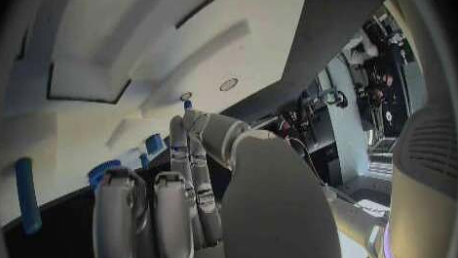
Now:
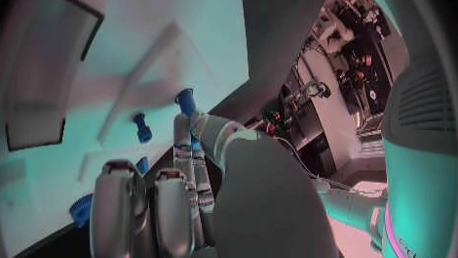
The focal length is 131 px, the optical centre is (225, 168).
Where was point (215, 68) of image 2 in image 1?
[260, 66]
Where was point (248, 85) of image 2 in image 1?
[278, 84]
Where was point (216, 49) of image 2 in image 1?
[267, 50]
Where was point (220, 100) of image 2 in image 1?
[252, 93]
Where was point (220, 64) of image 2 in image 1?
[264, 63]
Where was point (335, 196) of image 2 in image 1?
[340, 207]
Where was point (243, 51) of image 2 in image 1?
[285, 55]
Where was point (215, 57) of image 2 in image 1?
[264, 56]
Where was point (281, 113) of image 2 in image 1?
[298, 115]
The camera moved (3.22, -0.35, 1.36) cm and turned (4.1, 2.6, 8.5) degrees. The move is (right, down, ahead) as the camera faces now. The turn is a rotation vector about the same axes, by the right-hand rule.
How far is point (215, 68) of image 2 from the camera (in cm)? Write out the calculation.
In image 1: (260, 66)
Lens distortion: too large to triangulate
Estimated depth ≈ 13.2 cm
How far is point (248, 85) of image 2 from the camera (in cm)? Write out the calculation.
In image 1: (278, 84)
Lens distortion: too large to triangulate
Estimated depth ≈ 24.0 cm
